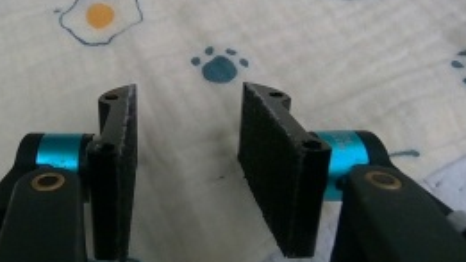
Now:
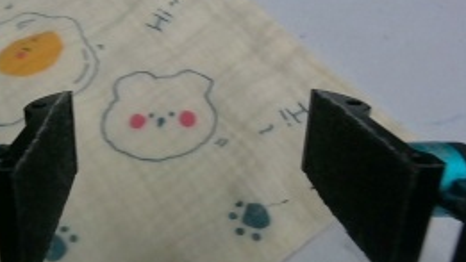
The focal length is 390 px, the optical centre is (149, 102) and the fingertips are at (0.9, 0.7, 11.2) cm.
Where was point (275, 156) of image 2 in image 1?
out of view
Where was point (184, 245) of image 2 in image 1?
[397, 85]
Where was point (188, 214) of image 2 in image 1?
[393, 56]
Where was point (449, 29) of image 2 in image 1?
out of view
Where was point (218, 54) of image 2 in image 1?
out of view
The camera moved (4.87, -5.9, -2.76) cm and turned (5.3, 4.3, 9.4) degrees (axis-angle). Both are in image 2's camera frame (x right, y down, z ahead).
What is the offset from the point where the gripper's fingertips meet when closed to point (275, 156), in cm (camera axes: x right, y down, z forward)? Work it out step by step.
Match in image 1: out of view, so can't triangulate
Depth by eye ≈ 16.3 cm
Right of the camera = (x - centre x) × depth / focal length = (275 - 149) × 16.3 / 390 = 5.3 cm
Down from the camera = (y - centre y) × depth / focal length = (156 - 102) × 16.3 / 390 = 2.3 cm
Offset = (right, down, depth) - fingertips = (5.3, 2.3, 16.3) - (0.9, 0.7, 11.2) = (4.4, 1.6, 5.1) cm
Between the fingers? no
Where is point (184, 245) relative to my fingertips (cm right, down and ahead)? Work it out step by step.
Match in image 1: (397, 85)
Lens distortion: small
With the camera's turn undone = (397, 85) rotated by (-5.3, -4.3, -9.4) degrees = (354, 85)
Shift in x = 354 - 184 = 170 px
Pixels from centre = 354 - 149 = 205 px
Depth = (focal length × move right - pixels from centre × move ahead) / shift = (390 × 4.87 - 205 × (-2.76)) / 170 = (1899.3 - (-565.8)) / 170 = 2465.1 / 170 = 14.5 cm
Right of the camera = (x - centre x) × depth / focal length = (184 - 149) × 14.5 / 390 = 1.3 cm
Down from the camera = (y - centre y) × depth / focal length = (245 - 102) × 14.5 / 390 = 5.3 cm
Offset = (right, down, depth) - fingertips = (1.3, 5.3, 14.5) - (0.9, 0.7, 11.2) = (0.4, 4.6, 3.3) cm
Between the fingers? no
